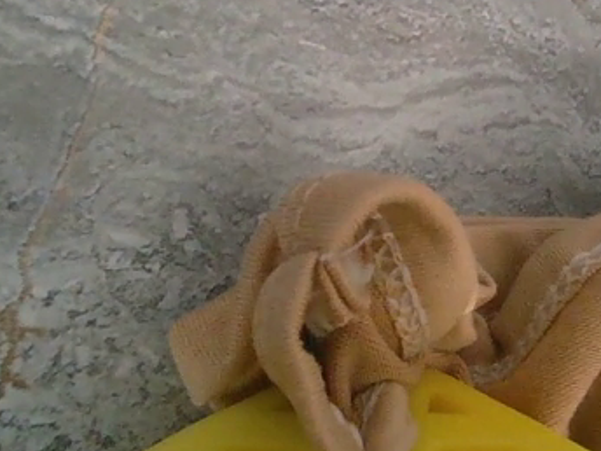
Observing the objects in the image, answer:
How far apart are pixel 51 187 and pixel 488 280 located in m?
0.06

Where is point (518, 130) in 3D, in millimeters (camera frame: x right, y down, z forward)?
(35, -15, 108)

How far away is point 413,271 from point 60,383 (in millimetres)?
43

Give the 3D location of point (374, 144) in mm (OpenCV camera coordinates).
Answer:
(11, -12, 97)

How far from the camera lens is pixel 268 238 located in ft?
0.26

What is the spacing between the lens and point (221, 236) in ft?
0.29

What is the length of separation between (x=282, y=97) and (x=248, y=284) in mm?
26

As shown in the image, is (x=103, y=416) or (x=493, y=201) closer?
(x=103, y=416)

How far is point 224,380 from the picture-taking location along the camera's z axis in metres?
0.08

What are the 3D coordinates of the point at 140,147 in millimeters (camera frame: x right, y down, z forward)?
(-19, -9, 83)

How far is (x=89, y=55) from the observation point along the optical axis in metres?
0.08

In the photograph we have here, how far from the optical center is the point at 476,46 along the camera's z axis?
4.03 inches

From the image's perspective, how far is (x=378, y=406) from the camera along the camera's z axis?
0.270 ft

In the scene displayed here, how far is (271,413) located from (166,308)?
0.72 inches

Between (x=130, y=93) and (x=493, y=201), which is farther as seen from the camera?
(x=493, y=201)

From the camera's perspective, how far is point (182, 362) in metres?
0.08

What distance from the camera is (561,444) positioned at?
0.232 ft

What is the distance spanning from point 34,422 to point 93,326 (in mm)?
12

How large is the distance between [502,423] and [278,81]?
0.163 feet

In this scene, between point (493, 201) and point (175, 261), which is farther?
point (493, 201)

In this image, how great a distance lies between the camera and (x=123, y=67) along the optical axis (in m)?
0.08
